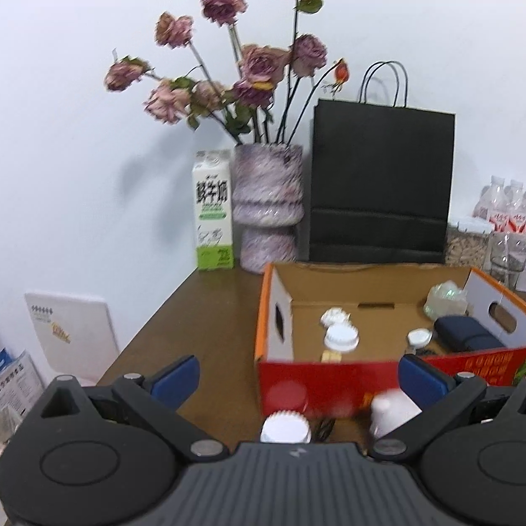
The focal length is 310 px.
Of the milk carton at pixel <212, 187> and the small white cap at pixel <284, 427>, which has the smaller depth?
Looking at the milk carton at pixel <212, 187> and the small white cap at pixel <284, 427>, what sits nearer the lens is the small white cap.
